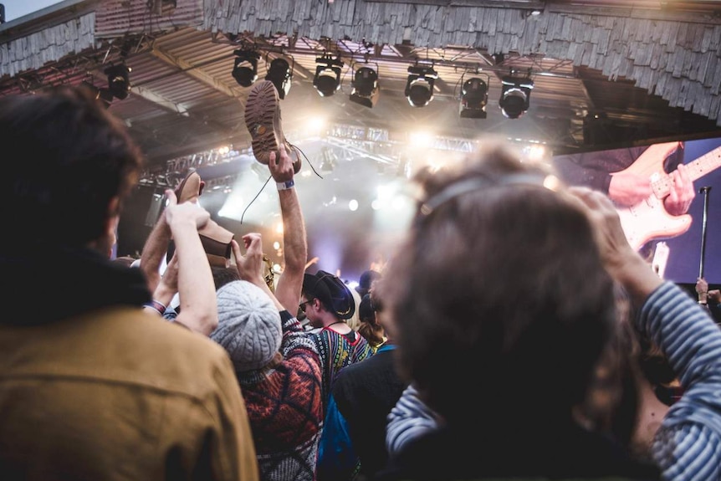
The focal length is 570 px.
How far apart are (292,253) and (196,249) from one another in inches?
41.8

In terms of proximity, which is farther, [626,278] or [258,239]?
[258,239]

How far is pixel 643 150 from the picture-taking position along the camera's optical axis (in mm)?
7324

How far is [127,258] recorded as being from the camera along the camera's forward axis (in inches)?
154

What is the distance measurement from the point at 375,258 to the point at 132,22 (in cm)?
1257

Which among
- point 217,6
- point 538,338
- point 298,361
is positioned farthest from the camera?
point 217,6

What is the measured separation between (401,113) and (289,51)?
2.40 m

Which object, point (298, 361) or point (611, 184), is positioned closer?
point (298, 361)

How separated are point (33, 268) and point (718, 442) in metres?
1.17

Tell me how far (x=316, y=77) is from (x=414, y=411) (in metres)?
6.61

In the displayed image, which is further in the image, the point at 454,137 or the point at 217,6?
the point at 454,137

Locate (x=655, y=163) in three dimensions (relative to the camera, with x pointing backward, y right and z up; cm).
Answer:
(-720, 374, 98)

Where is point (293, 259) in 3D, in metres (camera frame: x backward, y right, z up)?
(-2.61, -0.31, -0.09)

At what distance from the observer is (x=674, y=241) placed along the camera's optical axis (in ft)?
22.7

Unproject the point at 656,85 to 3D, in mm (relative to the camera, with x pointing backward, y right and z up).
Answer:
(-5047, 2628, 1375)

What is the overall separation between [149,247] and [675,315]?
1.74 m

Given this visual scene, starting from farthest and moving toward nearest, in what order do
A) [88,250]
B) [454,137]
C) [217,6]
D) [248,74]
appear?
[454,137], [248,74], [217,6], [88,250]

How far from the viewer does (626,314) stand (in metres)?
1.09

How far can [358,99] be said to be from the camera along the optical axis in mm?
7543

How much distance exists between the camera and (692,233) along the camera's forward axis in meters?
6.76

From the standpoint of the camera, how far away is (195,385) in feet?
3.37

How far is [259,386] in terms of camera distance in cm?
206

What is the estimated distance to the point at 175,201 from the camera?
1981mm
